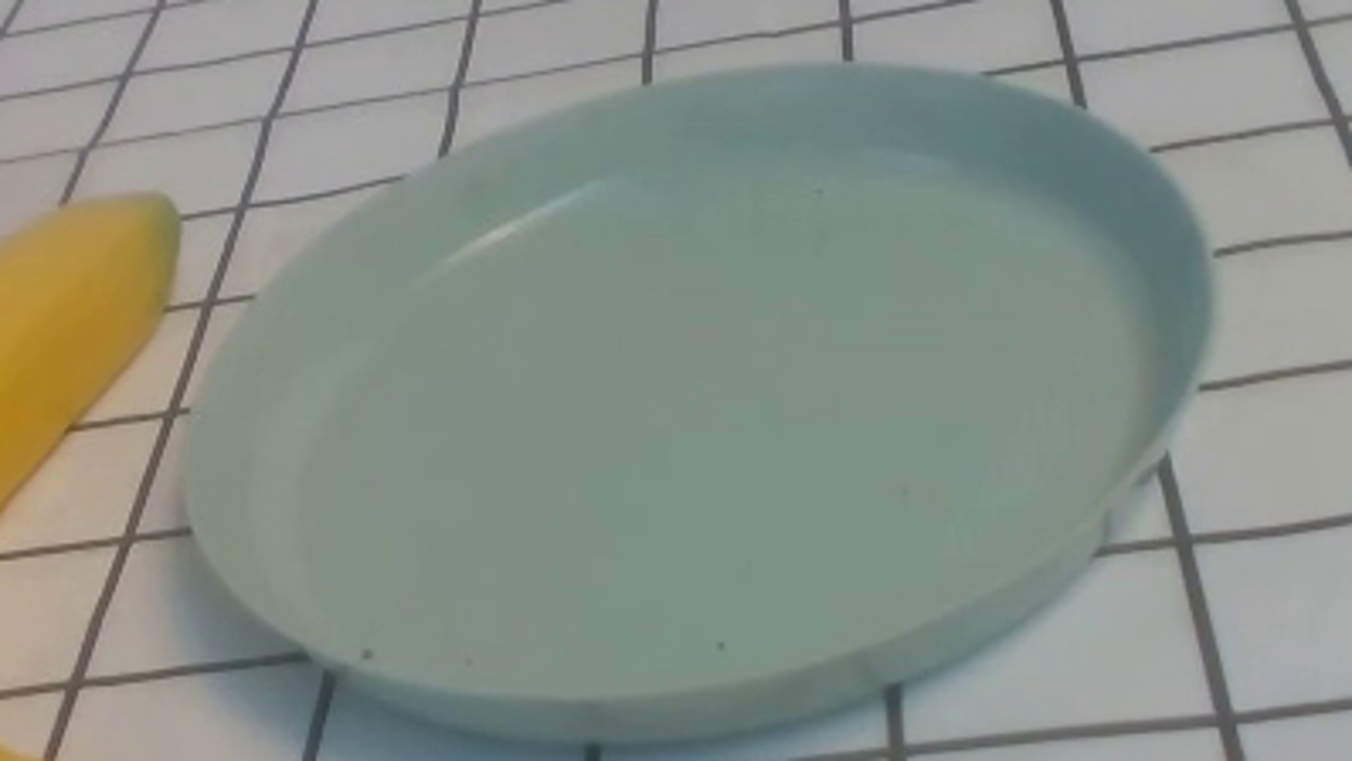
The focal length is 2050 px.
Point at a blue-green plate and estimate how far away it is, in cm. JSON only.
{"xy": [704, 405], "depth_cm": 40.5}
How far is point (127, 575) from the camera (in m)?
0.41
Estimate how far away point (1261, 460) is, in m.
0.36
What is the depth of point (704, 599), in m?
0.36
